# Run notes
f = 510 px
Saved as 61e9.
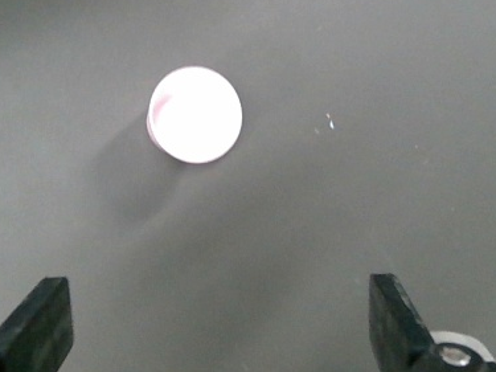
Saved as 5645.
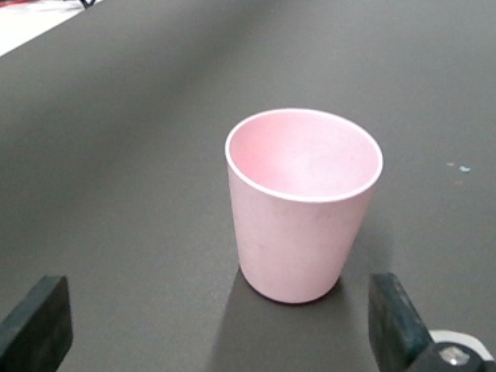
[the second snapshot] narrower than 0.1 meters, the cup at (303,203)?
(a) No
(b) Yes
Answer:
b
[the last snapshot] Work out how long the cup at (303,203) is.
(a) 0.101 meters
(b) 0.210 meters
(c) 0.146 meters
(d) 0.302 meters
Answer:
a
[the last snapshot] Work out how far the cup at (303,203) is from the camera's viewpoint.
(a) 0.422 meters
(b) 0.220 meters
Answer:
b
